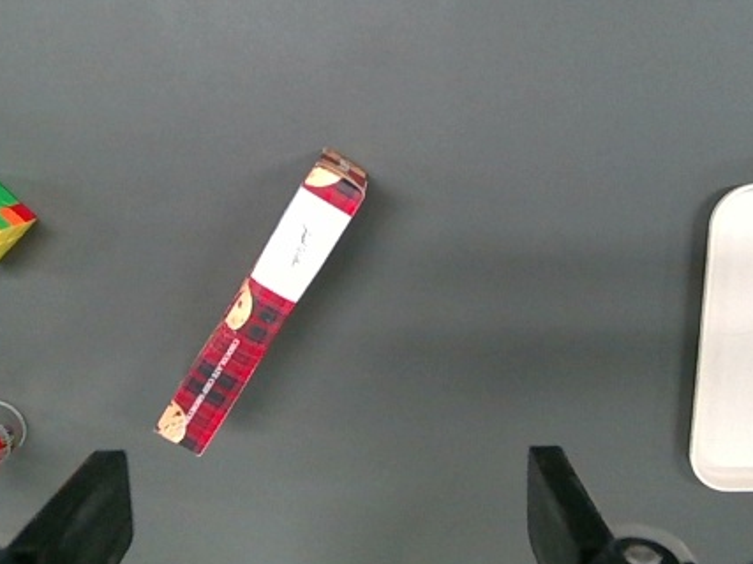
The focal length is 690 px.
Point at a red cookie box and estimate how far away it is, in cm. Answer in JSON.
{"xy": [263, 302], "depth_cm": 46.8}
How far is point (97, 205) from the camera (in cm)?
54.6
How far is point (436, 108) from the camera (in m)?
0.527
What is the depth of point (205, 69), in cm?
52.4
